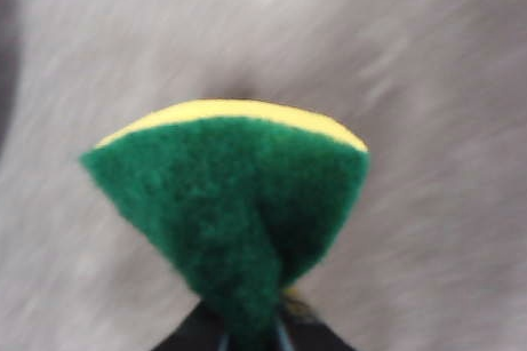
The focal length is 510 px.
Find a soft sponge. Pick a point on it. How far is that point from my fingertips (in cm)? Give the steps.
Where the fingertips would meet: pixel (251, 286), depth ≈ 13.4 cm
Soft sponge: pixel (240, 188), depth ≈ 9.9 cm
Forward = object depth - fingertip depth = 9.9 - 13.4 = -3.5 cm
Right of the fingertips ≈ -0.2 cm
Down from the fingertips ≈ -2.6 cm
Distance = √(forward² + right² + down²) = √((-3.5)² + (-0.2)² + (-2.6)²) = 4.4 cm
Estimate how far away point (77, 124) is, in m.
0.165
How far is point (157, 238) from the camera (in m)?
0.102
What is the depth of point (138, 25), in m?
0.165
